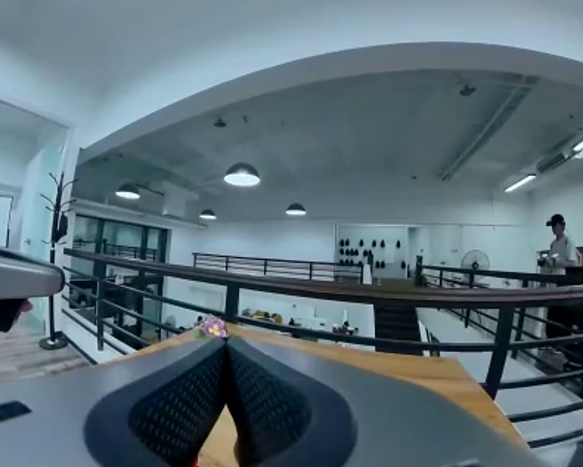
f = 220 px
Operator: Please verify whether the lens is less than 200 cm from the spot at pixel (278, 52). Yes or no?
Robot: Yes.
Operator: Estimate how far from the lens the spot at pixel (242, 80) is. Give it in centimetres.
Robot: 113.7 cm.
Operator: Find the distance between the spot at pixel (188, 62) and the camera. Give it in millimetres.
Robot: 1294 mm.
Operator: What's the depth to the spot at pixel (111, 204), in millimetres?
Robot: 4015 mm.
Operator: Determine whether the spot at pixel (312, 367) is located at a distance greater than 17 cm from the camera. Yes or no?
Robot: No.
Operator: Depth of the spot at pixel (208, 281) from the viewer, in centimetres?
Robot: 112.3 cm.
